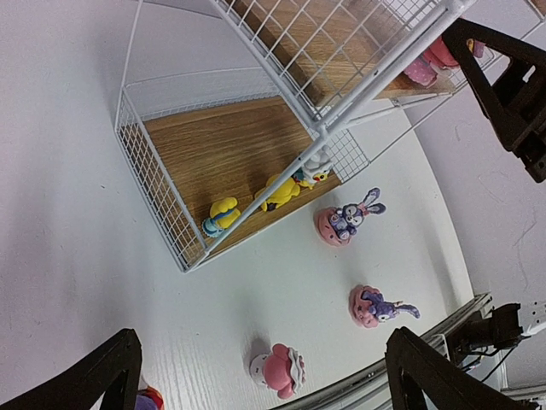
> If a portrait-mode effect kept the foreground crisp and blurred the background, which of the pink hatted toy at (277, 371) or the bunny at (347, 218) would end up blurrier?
the bunny
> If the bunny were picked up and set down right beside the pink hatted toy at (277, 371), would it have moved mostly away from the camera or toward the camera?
toward the camera
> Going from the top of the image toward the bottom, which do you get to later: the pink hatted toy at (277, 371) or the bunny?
the pink hatted toy
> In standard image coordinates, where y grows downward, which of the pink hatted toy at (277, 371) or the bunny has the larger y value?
the pink hatted toy
